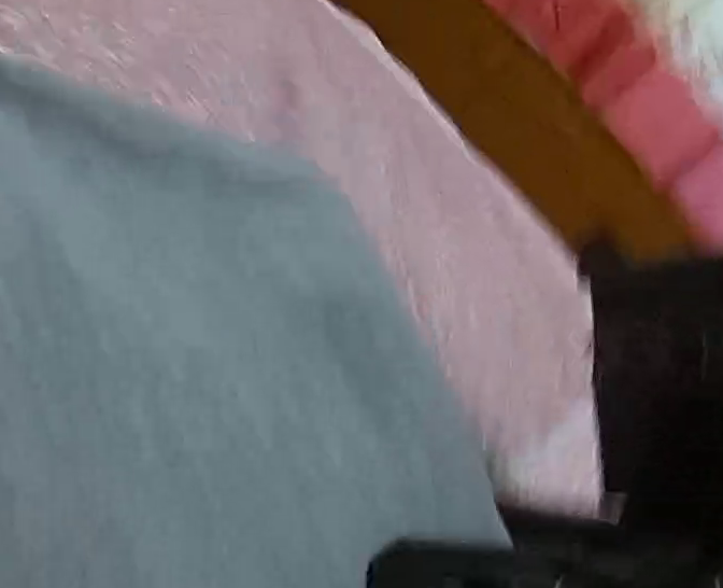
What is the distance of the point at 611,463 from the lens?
0.19 meters

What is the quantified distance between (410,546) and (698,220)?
1960mm

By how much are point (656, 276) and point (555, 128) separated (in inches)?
67.74

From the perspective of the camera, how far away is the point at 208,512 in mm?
108

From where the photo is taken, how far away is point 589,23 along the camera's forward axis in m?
1.85

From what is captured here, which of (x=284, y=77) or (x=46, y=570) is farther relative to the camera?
(x=284, y=77)

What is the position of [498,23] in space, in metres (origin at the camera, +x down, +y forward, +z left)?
(-0.808, 1.852, -0.438)

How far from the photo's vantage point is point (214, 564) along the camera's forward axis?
10.2 centimetres

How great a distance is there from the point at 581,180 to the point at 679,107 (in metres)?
0.44

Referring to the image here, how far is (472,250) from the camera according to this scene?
0.54 meters

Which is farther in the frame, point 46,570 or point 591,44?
point 591,44

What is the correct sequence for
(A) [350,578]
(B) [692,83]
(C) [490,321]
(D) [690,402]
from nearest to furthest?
(A) [350,578], (D) [690,402], (C) [490,321], (B) [692,83]

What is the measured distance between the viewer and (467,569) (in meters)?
0.12

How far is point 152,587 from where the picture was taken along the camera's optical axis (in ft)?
0.30

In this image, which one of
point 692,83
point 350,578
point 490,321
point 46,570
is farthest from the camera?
point 692,83

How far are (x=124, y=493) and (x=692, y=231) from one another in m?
1.95

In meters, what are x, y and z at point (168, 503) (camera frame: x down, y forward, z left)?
(0.035, 0.103, 0.032)

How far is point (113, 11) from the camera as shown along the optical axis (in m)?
0.34

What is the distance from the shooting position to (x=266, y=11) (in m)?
0.63

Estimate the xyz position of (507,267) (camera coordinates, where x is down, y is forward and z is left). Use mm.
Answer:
(-26, 586, -131)

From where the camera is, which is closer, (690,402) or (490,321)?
(690,402)

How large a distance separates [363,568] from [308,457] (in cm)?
2.5

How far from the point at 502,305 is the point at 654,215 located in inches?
55.64
